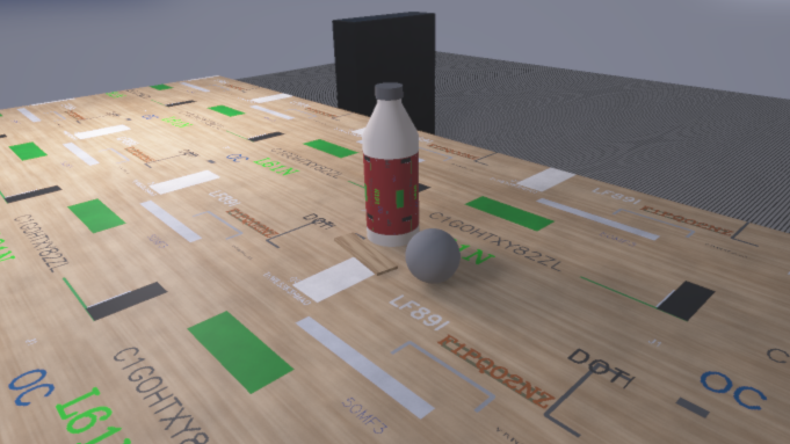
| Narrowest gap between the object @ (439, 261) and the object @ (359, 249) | 2.2 centimetres |
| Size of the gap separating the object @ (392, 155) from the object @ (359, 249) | 0.8 centimetres |
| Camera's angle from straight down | 64 deg |
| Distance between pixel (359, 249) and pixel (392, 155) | 11.7 centimetres |
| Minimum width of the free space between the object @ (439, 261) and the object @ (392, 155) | 5.3 centimetres |
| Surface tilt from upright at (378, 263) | 90 deg |
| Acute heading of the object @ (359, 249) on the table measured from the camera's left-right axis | 57 deg |
